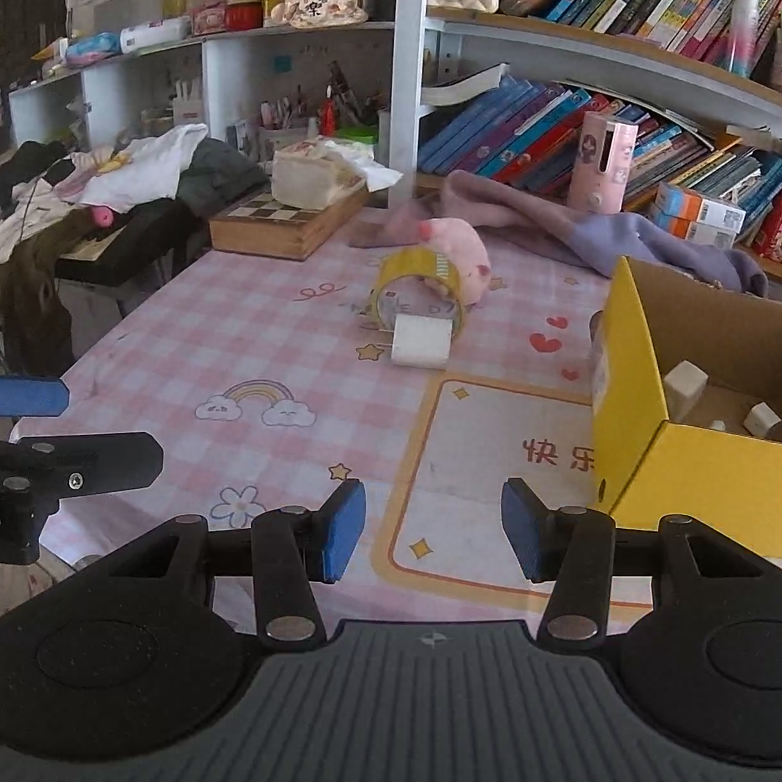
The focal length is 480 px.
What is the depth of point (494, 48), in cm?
75.6
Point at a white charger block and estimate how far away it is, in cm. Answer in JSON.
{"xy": [423, 340], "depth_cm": 41.8}
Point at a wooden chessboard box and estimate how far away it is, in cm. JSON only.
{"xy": [255, 224], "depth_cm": 56.2}
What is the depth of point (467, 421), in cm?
38.8
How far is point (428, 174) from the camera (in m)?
0.768
